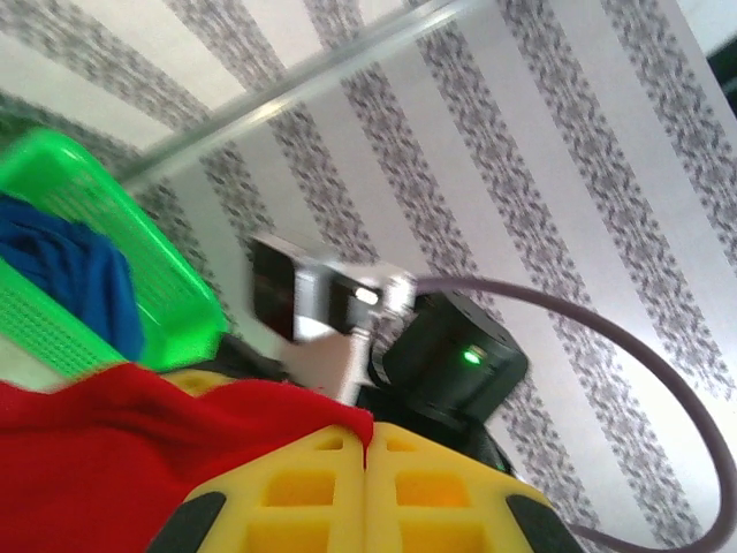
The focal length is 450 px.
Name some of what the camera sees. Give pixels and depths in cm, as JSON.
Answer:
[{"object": "basket", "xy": [80, 190], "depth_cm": 59.5}]

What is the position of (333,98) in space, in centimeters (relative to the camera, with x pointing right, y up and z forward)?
(-4.4, 29.4, 73.1)

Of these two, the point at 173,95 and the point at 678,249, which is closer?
the point at 173,95

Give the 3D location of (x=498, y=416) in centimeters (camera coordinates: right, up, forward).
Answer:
(21.9, -21.7, 72.1)

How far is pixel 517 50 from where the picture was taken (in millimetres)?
691

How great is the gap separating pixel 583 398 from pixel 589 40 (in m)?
0.546

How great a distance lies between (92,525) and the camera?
12.1cm

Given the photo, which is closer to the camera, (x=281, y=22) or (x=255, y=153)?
(x=281, y=22)

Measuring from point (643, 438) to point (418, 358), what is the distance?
0.643 metres

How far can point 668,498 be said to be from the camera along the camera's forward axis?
69.8cm

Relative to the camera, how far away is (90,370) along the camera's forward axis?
49.1 cm

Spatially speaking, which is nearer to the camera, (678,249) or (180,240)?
(678,249)

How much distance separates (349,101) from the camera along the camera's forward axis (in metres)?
0.728

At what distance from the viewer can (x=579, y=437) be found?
708 mm

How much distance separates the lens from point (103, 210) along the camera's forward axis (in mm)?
615

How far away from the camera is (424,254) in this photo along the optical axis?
0.726 m

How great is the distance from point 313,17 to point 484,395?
1.859 feet

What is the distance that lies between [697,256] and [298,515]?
0.800 metres
